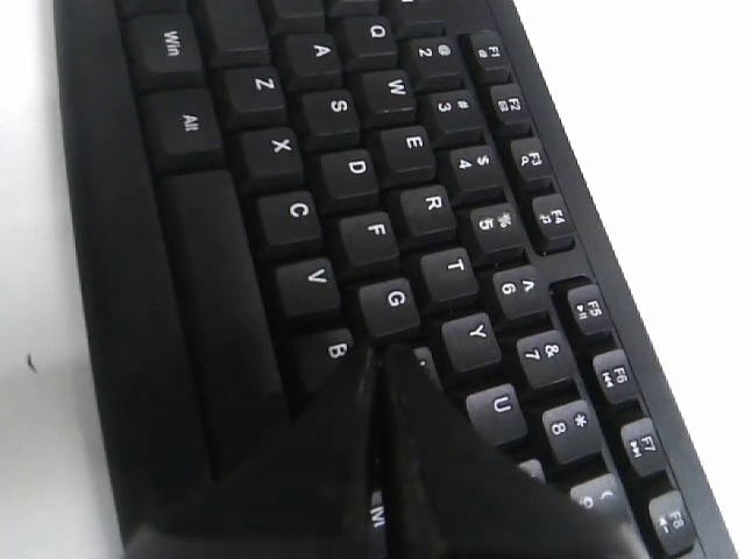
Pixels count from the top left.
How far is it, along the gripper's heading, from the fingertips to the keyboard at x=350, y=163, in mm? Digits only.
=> 56
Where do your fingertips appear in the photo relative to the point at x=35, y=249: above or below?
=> below
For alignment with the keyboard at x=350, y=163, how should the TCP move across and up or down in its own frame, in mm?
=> left by 7, up by 42
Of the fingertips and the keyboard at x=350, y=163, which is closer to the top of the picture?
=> the keyboard at x=350, y=163
